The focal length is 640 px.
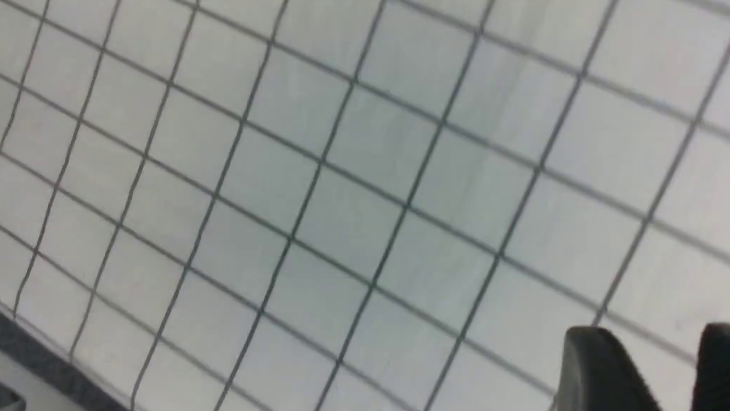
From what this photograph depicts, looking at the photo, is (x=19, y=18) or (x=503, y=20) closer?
(x=503, y=20)

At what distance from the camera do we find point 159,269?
1.151 ft

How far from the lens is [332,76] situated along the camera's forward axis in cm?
31.4

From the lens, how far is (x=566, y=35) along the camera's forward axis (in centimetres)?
27.6

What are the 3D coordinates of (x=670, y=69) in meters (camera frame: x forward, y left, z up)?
(0.261, -0.125, 0.055)

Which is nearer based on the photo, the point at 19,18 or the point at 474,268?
the point at 474,268

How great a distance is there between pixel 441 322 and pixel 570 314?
58 millimetres

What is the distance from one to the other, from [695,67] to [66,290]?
343 mm

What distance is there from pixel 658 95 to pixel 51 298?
13.37 inches

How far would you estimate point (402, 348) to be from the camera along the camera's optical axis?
0.305 m

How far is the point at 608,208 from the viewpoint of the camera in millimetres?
271

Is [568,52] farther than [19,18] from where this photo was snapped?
No

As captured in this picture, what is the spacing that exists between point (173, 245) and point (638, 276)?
0.232 metres

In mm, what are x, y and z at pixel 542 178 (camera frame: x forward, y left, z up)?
(281, -78, 12)

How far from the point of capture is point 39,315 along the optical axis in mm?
384

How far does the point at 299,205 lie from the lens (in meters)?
0.321

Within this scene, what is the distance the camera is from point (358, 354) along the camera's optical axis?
1.026 feet

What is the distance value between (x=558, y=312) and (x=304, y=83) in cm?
16.2

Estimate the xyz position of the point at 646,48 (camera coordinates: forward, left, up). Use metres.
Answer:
(0.265, -0.116, 0.065)

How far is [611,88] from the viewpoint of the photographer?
0.270 meters

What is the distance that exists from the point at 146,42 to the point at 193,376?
18.1 cm
